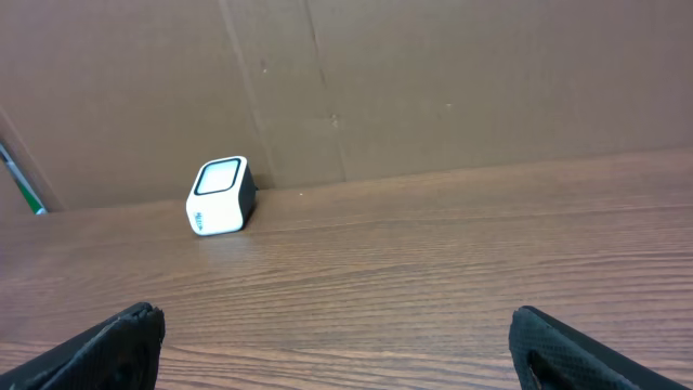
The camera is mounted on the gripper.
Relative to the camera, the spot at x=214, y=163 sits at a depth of 62 centimetres.
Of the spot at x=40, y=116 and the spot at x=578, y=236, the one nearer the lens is the spot at x=578, y=236.
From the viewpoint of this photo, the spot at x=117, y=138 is 75 centimetres away.
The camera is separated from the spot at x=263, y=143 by 67 centimetres.
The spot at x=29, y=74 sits 72 centimetres from the camera.
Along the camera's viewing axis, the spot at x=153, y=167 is 76 centimetres out.
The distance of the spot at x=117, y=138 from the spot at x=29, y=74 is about 21 centimetres.
